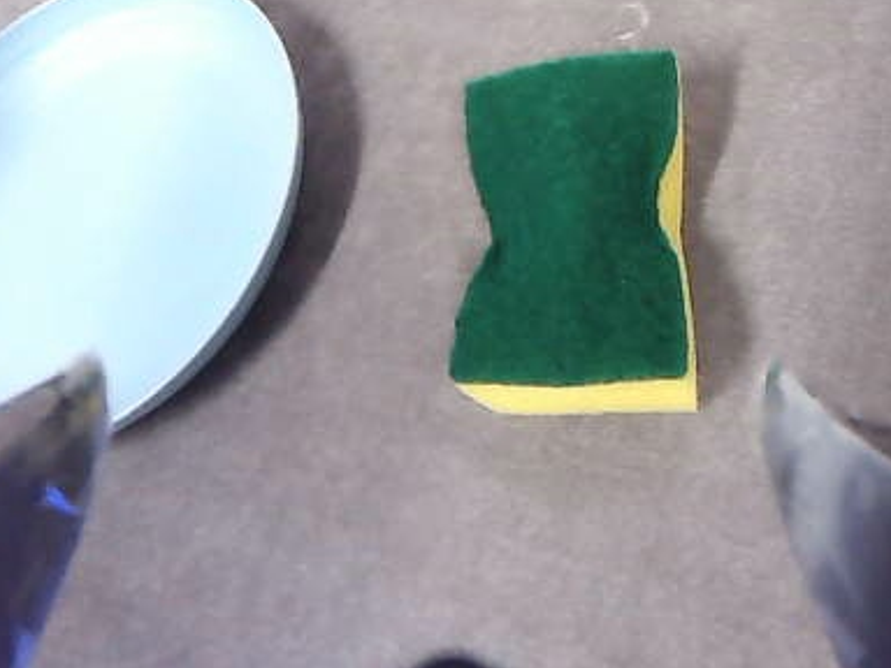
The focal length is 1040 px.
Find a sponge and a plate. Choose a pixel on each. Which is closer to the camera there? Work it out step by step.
Sponge: at (578, 228), depth ≈ 29.6 cm
Plate: at (82, 193), depth ≈ 41.9 cm
Depths: 29.6 < 41.9
Answer: sponge
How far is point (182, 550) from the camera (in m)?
0.336
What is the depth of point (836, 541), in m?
0.090
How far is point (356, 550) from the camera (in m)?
0.312
